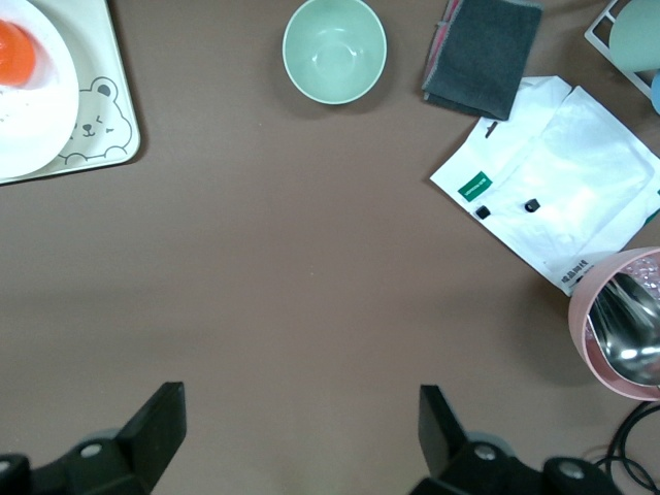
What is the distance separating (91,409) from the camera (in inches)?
24.05

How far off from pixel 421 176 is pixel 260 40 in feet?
0.891

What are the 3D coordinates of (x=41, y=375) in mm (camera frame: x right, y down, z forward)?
(-441, 192, 599)

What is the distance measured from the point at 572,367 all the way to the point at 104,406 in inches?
28.06

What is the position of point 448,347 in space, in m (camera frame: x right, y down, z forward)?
(0.169, 0.143, 0.585)

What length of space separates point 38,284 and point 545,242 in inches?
28.40

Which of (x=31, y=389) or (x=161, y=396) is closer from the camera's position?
(x=161, y=396)

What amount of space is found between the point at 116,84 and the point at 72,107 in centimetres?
6.5

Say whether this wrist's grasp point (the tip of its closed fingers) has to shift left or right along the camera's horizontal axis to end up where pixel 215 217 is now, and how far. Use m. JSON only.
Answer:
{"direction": "left", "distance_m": 0.152}

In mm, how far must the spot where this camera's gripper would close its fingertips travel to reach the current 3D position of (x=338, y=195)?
402

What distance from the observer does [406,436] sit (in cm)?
61.6

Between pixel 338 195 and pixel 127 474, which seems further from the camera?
pixel 338 195

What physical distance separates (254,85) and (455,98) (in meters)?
0.257

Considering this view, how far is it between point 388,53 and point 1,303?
65.0cm

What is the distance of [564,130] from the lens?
0.517 meters

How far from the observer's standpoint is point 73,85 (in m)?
0.508

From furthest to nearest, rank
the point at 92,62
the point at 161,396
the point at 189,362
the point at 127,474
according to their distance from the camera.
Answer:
the point at 189,362, the point at 92,62, the point at 161,396, the point at 127,474

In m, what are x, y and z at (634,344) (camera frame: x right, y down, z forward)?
(0.389, 0.123, 0.510)

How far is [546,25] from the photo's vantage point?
0.498m

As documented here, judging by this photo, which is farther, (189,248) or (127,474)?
(189,248)

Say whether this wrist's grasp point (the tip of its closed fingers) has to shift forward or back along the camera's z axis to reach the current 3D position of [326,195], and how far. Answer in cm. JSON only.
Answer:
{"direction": "forward", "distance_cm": 37.9}

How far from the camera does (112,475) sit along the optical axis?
9.5 centimetres

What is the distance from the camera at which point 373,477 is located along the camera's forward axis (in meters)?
0.632

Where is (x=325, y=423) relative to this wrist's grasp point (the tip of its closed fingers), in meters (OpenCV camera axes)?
(-0.001, 0.208, 0.449)

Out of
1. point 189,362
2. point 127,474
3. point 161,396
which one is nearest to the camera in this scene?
point 127,474

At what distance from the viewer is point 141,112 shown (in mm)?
524

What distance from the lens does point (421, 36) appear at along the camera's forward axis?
0.502 meters
